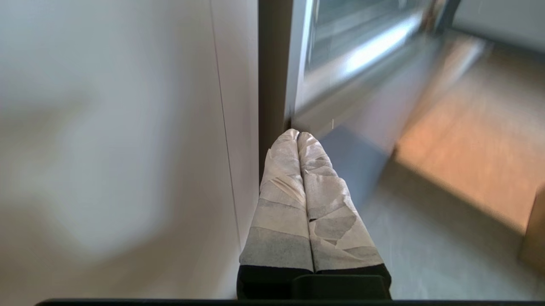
The point at (423, 143) sits 1483 mm from the camera.
The point at (472, 210) sits 1230 mm from the camera.
The point at (435, 228) sits 1170 mm from the camera.
The point at (460, 277) sits 1039 mm from the camera.
The point at (533, 106) sits 1692 mm from the camera.
